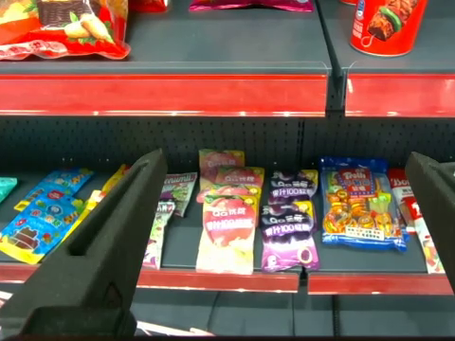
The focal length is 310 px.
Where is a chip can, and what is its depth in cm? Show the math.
Position in the image: (386, 18)
Opposite edges: (353, 28), (418, 28)
Span in pixels = 418 - 353 = 65 px
True span ≈ 6.3 cm
Distance = focal length · true span / span in pixels = 310 · 6.3 / 65 = 30.0 cm
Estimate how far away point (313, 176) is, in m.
0.732
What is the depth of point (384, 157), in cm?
77.3
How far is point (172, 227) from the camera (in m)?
0.664
